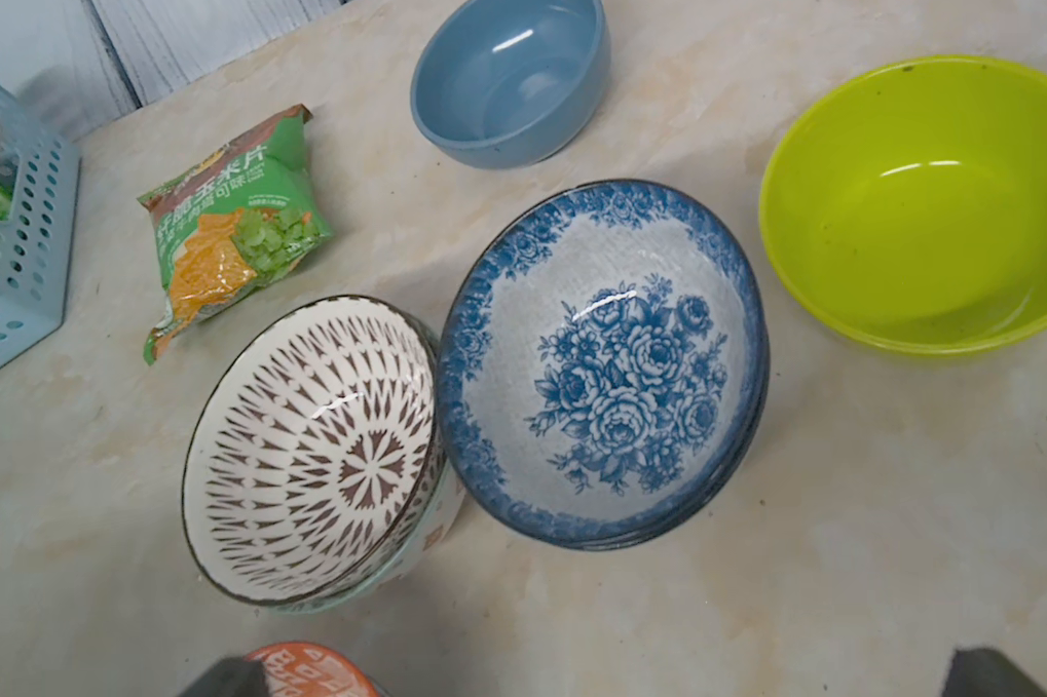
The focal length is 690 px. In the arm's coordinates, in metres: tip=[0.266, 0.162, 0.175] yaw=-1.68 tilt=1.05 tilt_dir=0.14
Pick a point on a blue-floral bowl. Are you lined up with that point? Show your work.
Blue-floral bowl: pixel (605, 368)
Where the gripper would land if it went straight down: (794, 685)
Offset right in the picture ≈ -0.054 m
Offset up in the picture ≈ 0.100 m
Picture right, in the arm's axes = (cos(yaw), sin(yaw)) = (cos(-1.68), sin(-1.68)) = (-0.109, -0.994)
Picture up, in the arm's axes = (-sin(yaw), cos(yaw)) = (0.994, -0.109)
Move = offset right × picture right + offset up × picture up = -0.054 × (-0.109, -0.994) + 0.100 × (0.994, -0.109) = (0.105, 0.043) m
Target = tip + move = (0.266, 0.162) + (0.105, 0.043) = (0.371, 0.205) m
Length of the move = √(0.105² + 0.043²) = 0.113 m
Lined up (within 0.02 m)? 0.113 ≥ 0.02, so no
